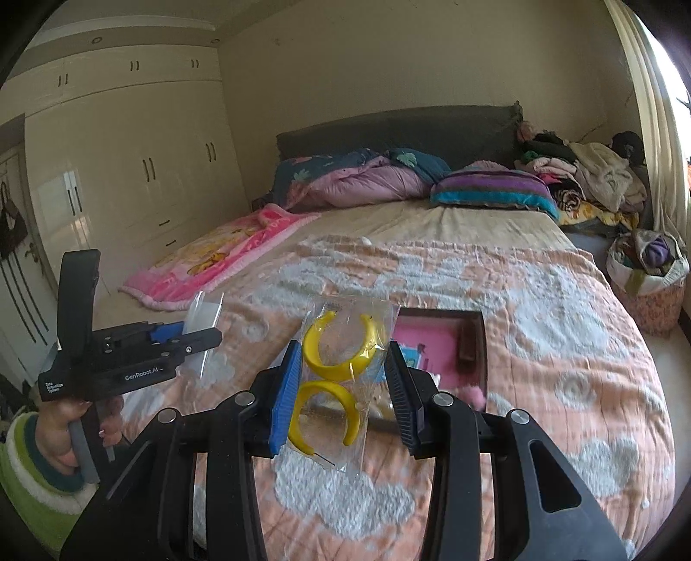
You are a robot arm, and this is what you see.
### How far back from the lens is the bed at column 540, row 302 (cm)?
Close to 43.4 cm.

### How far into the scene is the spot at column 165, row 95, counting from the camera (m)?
It's roughly 1.652 m from the lens.

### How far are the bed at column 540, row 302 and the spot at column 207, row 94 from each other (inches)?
About 130.4 in.

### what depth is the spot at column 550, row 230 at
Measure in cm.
72.8 cm or so.

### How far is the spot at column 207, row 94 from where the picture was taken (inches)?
82.3 in from the camera.

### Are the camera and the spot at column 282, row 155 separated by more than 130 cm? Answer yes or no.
yes

